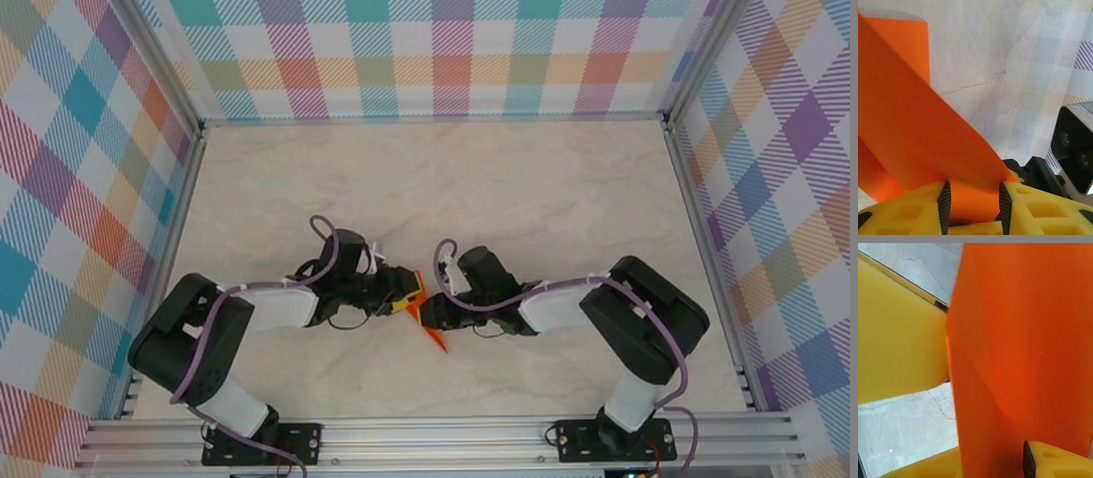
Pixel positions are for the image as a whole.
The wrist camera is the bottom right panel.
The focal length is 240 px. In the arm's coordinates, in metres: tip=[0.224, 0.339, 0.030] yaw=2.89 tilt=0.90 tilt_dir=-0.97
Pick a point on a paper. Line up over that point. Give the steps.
Paper: at (1040, 324)
Where the gripper would land: (1036, 443)
Gap right in the picture ~ 0.011 m
Gap up in the picture ~ 0.051 m
Picture right, in the arm's axes = (cos(yaw), sin(yaw)) = (cos(2.89), sin(2.89)) = (-0.969, 0.249)
Picture up, in the arm's axes = (-sin(yaw), cos(yaw)) = (-0.249, -0.969)
Move = gap right * picture right + gap up * picture up = 0.011 * (-0.969, 0.249) + 0.051 * (-0.249, -0.969) = (-0.023, -0.047) m
Goal = tip + move = (0.224, 0.339) + (-0.023, -0.047) = (0.201, 0.292) m
Length of the move = sqrt((-0.023)**2 + (-0.047)**2) = 0.052 m
Lined up to begin with (within 0.02 m)? 0.052 >= 0.02, so no
